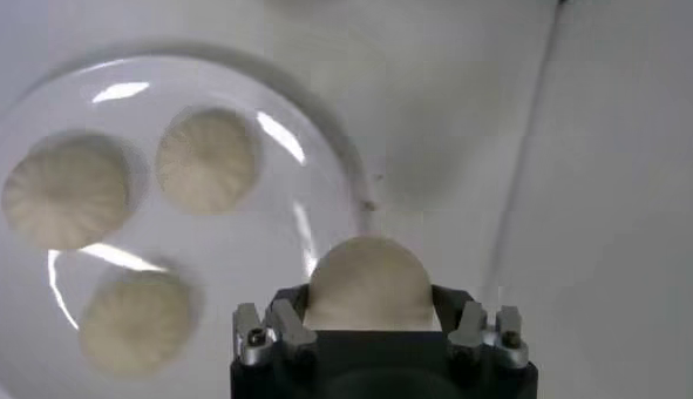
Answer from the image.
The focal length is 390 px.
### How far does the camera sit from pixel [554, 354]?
~304 millimetres.

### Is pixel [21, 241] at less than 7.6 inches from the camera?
No.

